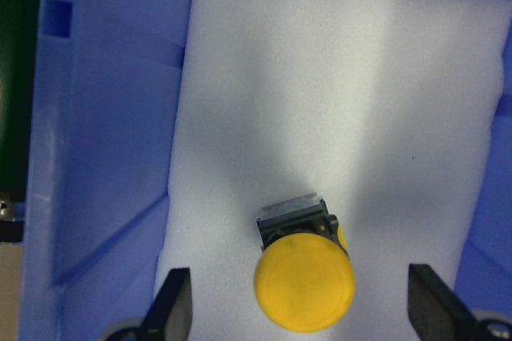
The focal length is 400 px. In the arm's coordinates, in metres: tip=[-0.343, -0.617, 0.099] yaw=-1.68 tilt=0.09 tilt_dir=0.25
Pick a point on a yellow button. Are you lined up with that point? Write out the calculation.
Yellow button: pixel (303, 272)
Where the gripper would land: (297, 278)
Offset right in the picture ~ 0.003 m
Offset up in the picture ~ 0.003 m
Picture right, in the arm's axes = (cos(yaw), sin(yaw)) = (cos(-1.68), sin(-1.68)) = (-0.109, -0.994)
Picture up, in the arm's axes = (-sin(yaw), cos(yaw)) = (0.994, -0.109)
Move = offset right * picture right + offset up * picture up = 0.003 * (-0.109, -0.994) + 0.003 * (0.994, -0.109) = (0.003, -0.003) m
Target = tip + move = (-0.343, -0.617) + (0.003, -0.003) = (-0.340, -0.620) m
Distance to move = sqrt(0.003**2 + (-0.003)**2) = 0.004 m
Lined up (within 0.02 m)? 0.004 < 0.02, so yes
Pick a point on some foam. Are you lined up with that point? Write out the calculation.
Foam: pixel (345, 85)
Where the gripper would land: (297, 278)
Offset right in the picture ~ 0.029 m
Offset up in the picture ~ 0.081 m
Picture right, in the arm's axes = (cos(yaw), sin(yaw)) = (cos(-1.68), sin(-1.68)) = (-0.109, -0.994)
Picture up, in the arm's axes = (-sin(yaw), cos(yaw)) = (0.994, -0.109)
Move = offset right * picture right + offset up * picture up = 0.029 * (-0.109, -0.994) + 0.081 * (0.994, -0.109) = (0.077, -0.038) m
Target = tip + move = (-0.343, -0.617) + (0.077, -0.038) = (-0.266, -0.655) m
Distance to move = sqrt(0.077**2 + (-0.038)**2) = 0.086 m
Lined up (within 0.02 m)? 0.086 >= 0.02, so no
